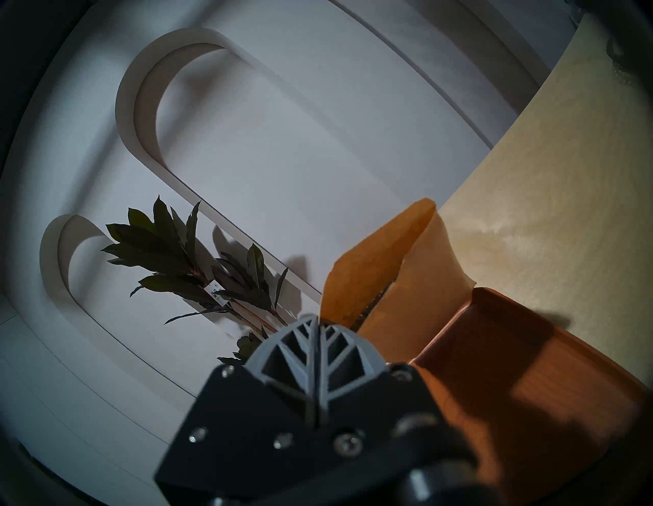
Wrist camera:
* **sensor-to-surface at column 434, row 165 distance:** 4.3 ft
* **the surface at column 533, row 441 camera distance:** 0.3 ft
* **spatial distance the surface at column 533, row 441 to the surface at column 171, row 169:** 5.9 ft
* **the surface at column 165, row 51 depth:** 4.0 ft
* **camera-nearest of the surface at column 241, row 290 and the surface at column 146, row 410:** The surface at column 241, row 290
